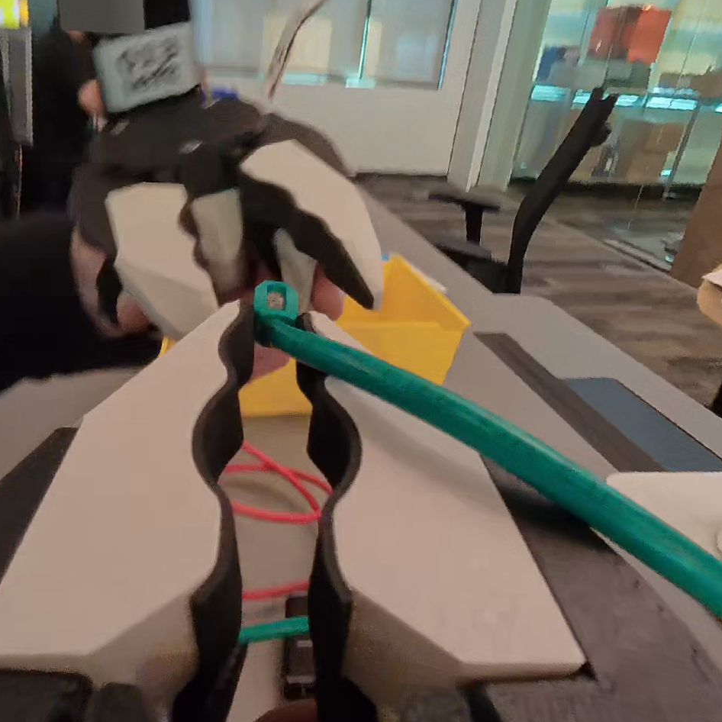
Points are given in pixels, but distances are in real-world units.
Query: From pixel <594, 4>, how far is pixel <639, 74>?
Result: ~0.645 meters
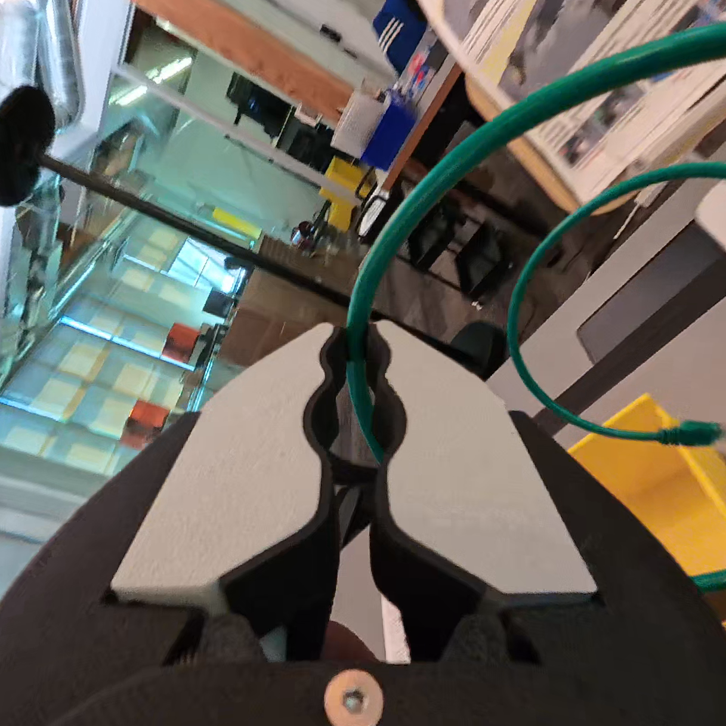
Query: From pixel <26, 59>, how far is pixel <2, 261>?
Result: ~1.216 meters
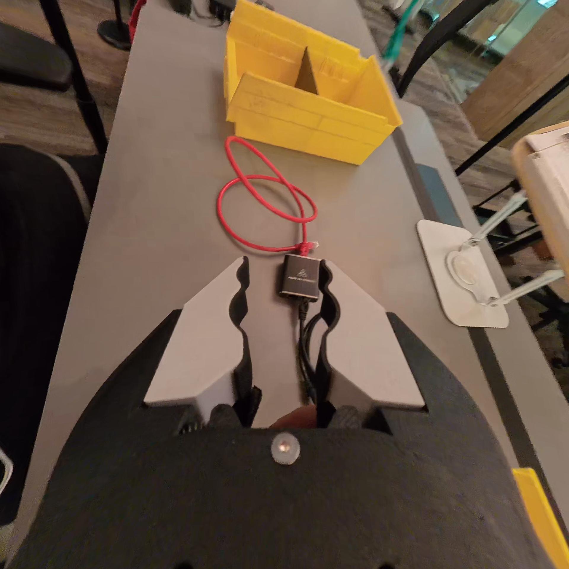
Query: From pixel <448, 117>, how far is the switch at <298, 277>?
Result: ~3.488 meters
